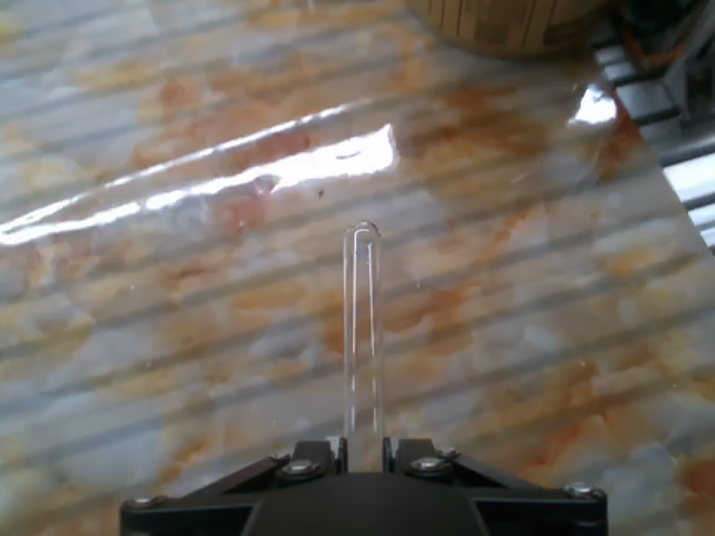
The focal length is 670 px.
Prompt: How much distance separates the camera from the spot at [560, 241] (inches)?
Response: Estimated at 19.9 in.

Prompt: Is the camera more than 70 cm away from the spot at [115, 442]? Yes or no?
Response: No.

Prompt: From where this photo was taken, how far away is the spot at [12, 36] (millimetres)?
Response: I'd estimate 592 mm.

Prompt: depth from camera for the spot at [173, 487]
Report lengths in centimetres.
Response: It's roughly 46.0 cm from the lens.

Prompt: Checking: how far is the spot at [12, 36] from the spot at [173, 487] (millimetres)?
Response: I'd say 411 mm.

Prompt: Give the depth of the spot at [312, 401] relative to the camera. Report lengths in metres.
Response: It's 0.474 m away.

